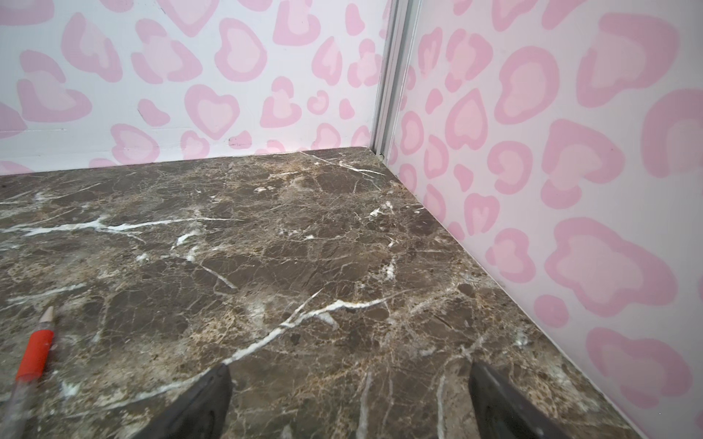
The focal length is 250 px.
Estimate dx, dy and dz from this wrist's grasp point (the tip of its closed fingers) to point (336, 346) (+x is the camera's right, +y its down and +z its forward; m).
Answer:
(-0.010, 0.043, 0.101)

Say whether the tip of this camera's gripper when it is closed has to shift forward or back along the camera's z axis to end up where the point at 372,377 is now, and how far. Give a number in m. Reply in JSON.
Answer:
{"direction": "forward", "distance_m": 0.087}

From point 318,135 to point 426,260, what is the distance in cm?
30.9

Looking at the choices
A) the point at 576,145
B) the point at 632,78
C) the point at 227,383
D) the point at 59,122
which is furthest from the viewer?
the point at 59,122

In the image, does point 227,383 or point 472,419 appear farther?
point 472,419

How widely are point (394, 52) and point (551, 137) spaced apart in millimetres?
270

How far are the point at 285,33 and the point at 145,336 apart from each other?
0.387 metres

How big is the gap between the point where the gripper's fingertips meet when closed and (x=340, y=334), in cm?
11.5

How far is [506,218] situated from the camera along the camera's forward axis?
0.303 metres

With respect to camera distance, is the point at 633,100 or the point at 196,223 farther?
the point at 196,223

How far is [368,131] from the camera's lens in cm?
50.4

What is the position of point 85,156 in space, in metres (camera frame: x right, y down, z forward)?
(-0.379, -0.086, 0.354)

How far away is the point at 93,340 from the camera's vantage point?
18.0 cm

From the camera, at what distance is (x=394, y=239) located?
11.65 inches

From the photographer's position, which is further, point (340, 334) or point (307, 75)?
point (307, 75)

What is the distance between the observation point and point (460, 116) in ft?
1.119

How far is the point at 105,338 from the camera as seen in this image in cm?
18.2

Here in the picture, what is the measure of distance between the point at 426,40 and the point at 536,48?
0.558 feet

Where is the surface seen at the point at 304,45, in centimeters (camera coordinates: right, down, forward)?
(-6.8, -25.2, 38.0)

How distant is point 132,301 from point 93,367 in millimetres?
49

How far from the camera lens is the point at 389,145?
1.654ft

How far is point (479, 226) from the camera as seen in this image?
1.111 feet

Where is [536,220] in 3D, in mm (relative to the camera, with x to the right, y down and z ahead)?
(209, 0, 273)

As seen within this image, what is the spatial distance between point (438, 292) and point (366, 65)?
0.374m

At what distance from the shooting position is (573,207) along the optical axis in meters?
0.241

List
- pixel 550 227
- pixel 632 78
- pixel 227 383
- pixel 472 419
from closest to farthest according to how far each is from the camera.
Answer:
pixel 227 383 → pixel 472 419 → pixel 632 78 → pixel 550 227

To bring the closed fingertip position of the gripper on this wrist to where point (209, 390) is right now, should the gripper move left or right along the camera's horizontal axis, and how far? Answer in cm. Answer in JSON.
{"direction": "left", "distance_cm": 4.8}
